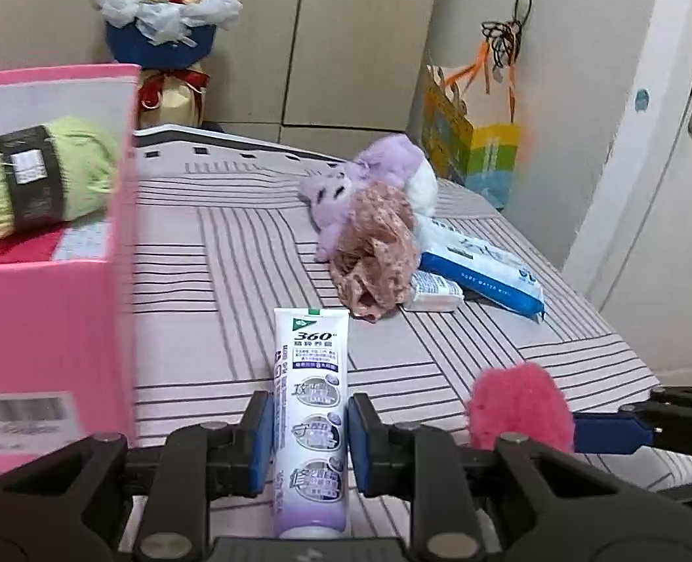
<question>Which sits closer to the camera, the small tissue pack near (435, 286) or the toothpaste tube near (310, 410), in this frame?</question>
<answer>the toothpaste tube</answer>
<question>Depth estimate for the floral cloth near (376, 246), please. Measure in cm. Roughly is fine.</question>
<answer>roughly 30 centimetres</answer>
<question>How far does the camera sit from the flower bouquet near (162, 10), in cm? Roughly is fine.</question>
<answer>roughly 64 centimetres</answer>
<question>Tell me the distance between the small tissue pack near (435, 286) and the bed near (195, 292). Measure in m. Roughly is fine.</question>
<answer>roughly 0.16 metres</answer>
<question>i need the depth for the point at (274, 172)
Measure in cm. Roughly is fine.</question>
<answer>roughly 48 centimetres</answer>
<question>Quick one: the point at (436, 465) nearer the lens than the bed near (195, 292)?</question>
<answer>yes</answer>
